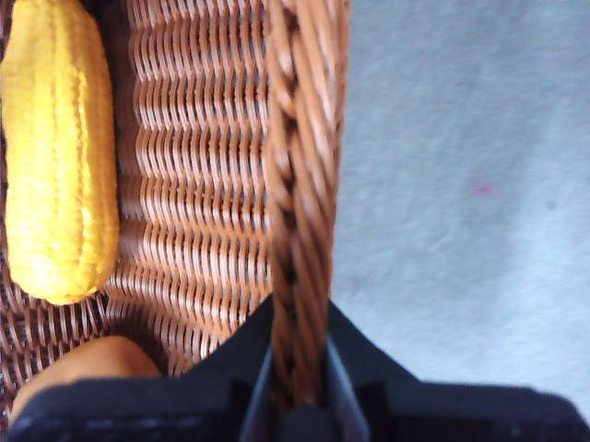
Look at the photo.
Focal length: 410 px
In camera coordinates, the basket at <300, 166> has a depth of 9.0 centimeters.
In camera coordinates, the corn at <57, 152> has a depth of 18.9 centimeters.
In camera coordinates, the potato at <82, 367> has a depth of 20.1 centimeters.
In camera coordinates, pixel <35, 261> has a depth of 18.9 centimeters.
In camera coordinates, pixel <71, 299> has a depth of 20.2 centimeters.
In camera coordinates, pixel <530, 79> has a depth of 23.6 centimeters.
